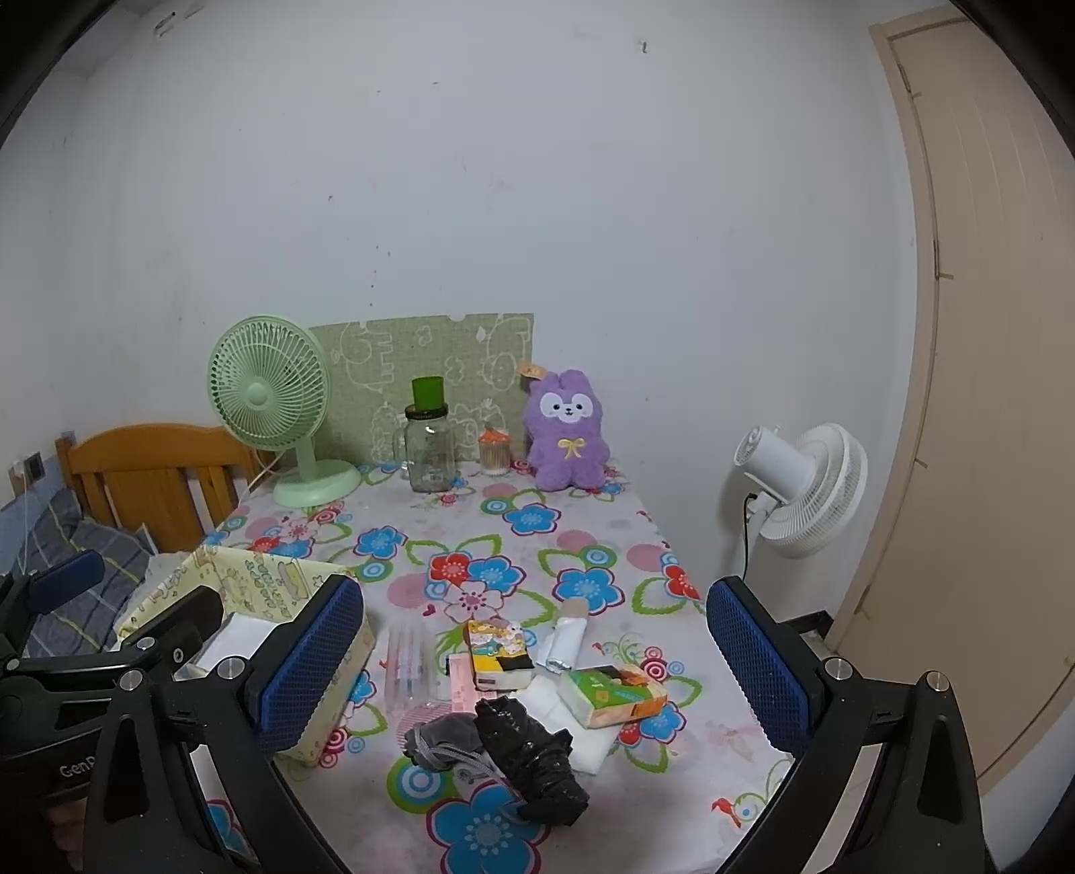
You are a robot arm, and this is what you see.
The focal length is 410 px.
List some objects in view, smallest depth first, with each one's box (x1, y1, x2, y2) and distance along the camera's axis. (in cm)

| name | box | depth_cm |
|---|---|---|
| black plastic bag | [475, 697, 589, 825] | 21.8 |
| green orange tissue pack | [557, 665, 668, 729] | 26.4 |
| yellow storage box | [118, 546, 376, 766] | 33.5 |
| white tube | [534, 617, 587, 674] | 33.9 |
| green desk fan | [208, 315, 361, 508] | 49.8 |
| glass jar | [394, 405, 456, 493] | 65.0 |
| white fan | [734, 424, 867, 558] | 65.2 |
| purple plush toy | [523, 370, 610, 491] | 68.7 |

